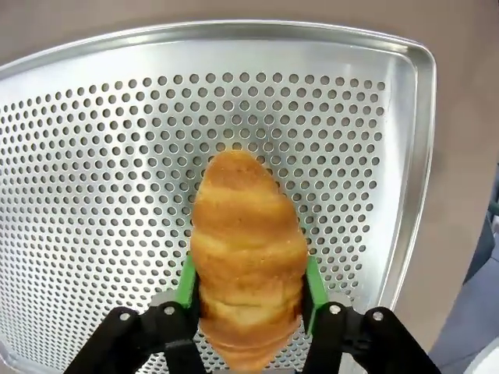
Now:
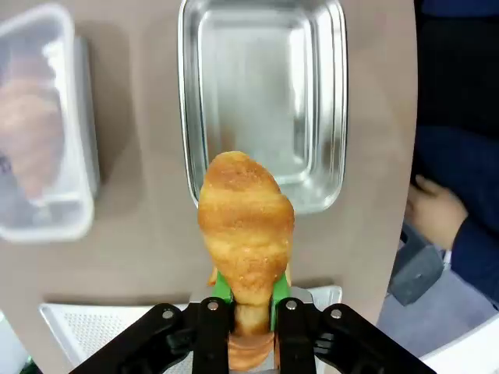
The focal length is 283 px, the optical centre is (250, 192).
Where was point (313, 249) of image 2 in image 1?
out of view
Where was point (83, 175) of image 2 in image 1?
out of view
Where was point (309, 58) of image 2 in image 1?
out of view
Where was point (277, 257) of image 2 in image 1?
moved
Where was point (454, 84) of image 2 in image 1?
out of view
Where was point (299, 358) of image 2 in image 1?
on the gripper
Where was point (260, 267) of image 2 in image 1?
moved
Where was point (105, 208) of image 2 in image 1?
out of view
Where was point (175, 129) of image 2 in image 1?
out of view
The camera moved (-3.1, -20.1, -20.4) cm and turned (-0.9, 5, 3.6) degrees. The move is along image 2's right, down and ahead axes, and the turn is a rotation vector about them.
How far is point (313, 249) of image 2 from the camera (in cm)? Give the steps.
Same point in image 1: out of view, so can't triangulate
Estimated depth ≈ 31.5 cm
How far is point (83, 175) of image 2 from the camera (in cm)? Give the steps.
Same point in image 1: out of view, so can't triangulate
Estimated depth ≈ 19.2 cm
